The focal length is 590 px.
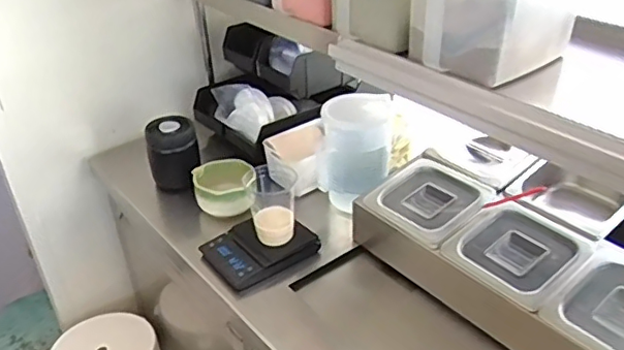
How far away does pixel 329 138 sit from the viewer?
104.1cm

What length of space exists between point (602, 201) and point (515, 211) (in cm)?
17.1

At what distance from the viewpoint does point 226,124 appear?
1.225 metres

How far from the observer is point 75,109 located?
4.167 ft

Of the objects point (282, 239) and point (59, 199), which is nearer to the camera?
point (282, 239)

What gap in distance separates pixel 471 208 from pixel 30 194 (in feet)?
3.052

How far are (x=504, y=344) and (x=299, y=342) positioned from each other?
0.318m

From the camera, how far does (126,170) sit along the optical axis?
1227 millimetres

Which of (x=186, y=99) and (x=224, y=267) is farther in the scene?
(x=186, y=99)

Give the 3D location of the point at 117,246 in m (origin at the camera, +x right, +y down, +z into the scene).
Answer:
(-0.478, 0.175, 1.429)

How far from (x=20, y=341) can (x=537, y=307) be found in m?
1.709

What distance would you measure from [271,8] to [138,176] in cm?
44.5

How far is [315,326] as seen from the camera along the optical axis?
0.935m

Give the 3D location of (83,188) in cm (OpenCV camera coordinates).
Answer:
(-52.4, 3.1, 133.9)

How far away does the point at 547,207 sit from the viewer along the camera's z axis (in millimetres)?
1038

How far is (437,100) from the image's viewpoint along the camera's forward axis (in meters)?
0.797

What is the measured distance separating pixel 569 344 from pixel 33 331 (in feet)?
5.722

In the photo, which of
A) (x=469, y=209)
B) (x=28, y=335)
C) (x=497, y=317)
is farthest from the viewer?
(x=28, y=335)

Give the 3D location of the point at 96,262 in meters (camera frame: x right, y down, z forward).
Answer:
(-0.522, 0.213, 1.410)

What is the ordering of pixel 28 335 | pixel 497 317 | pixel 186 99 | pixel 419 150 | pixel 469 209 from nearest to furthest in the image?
pixel 497 317, pixel 469 209, pixel 419 150, pixel 186 99, pixel 28 335

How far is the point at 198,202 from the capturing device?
3.659 ft

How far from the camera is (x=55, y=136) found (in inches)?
49.54

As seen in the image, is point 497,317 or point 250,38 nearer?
point 497,317
